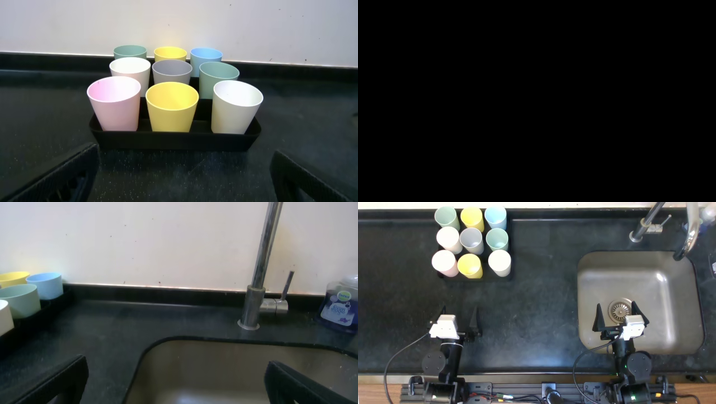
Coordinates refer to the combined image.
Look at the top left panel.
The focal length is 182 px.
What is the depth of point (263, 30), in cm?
44.5
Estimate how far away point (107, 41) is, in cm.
45.4
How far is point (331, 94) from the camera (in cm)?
46.6
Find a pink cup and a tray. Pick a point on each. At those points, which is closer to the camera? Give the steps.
Pink cup: at (115, 104), depth ~ 23.6 cm
Tray: at (173, 139), depth ~ 26.3 cm
Comparison: 23.6 < 26.3
Answer: pink cup
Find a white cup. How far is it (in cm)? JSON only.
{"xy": [235, 107], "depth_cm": 24.4}
